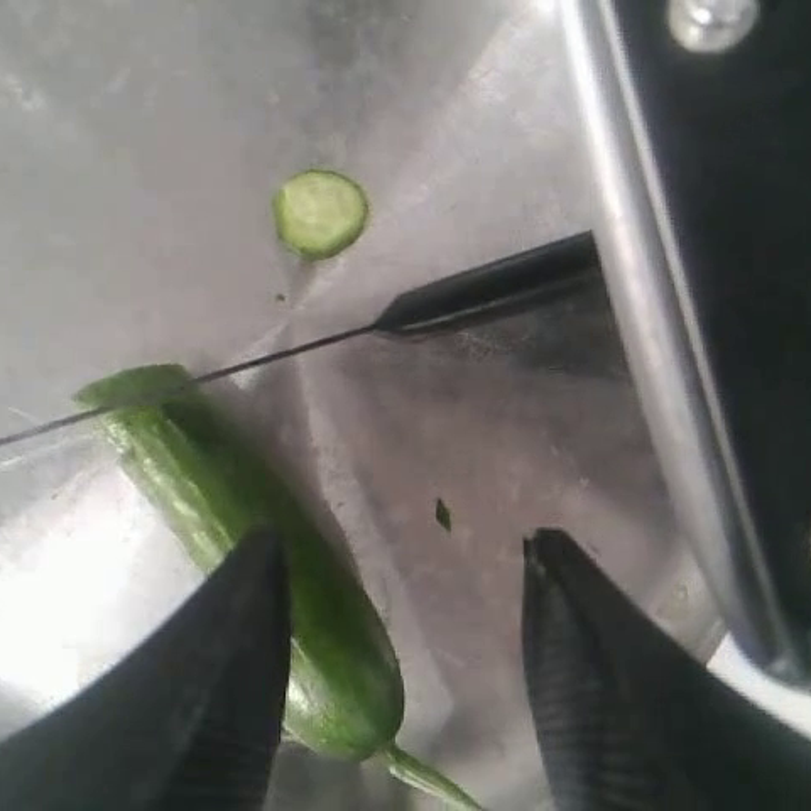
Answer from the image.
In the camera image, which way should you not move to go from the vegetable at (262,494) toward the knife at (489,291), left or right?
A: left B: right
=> A: left
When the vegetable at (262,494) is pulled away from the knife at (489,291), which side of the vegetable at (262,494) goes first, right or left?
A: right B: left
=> B: left
